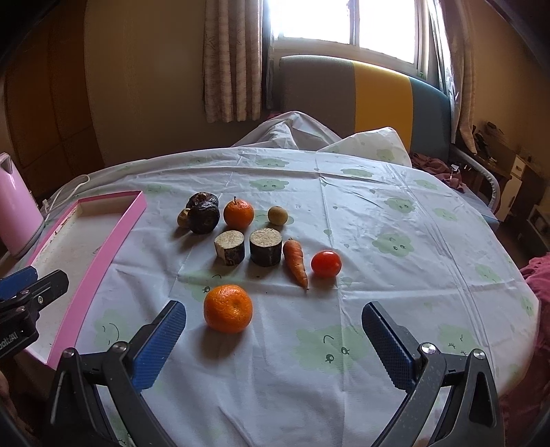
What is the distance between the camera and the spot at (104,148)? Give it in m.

1.206

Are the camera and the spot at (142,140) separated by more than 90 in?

No.

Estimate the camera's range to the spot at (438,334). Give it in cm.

15.0

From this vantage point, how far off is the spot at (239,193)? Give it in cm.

33.9

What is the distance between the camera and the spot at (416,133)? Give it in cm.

91.4

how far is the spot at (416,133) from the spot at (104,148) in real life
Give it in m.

2.256

